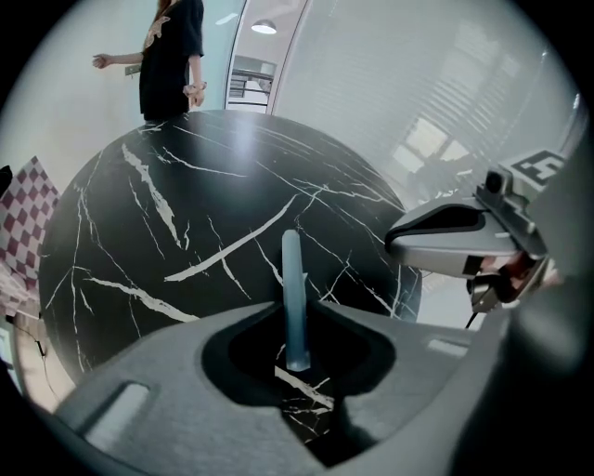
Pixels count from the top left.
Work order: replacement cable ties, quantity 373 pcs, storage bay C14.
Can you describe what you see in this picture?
A gripper holds a slim bluish object over a round black table with white veins, with another gripper to the right and a person in dark clothes standing behind the table.
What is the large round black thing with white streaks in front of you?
A table
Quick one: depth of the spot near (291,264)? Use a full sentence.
Measured from the camera, the spot near (291,264) is 11.1 centimetres away.
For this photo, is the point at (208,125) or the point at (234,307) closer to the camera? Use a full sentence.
Of the point at (208,125) and the point at (234,307), the one in front from the camera's view is the point at (234,307).
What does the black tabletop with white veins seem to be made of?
Marble or a marble-look material
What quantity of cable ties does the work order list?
The work order lists 373 pcs of cable ties.
